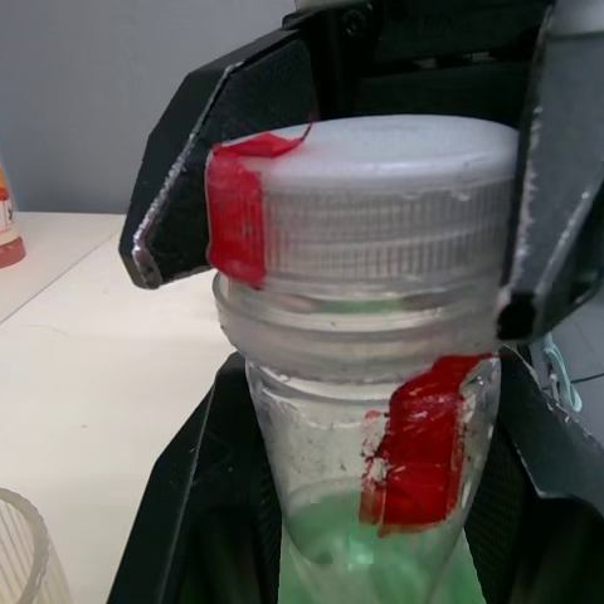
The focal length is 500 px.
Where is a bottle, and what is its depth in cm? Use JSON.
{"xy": [365, 399], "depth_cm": 5.5}
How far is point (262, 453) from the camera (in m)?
0.06
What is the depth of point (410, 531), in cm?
6.3
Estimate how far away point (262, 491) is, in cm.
6.2
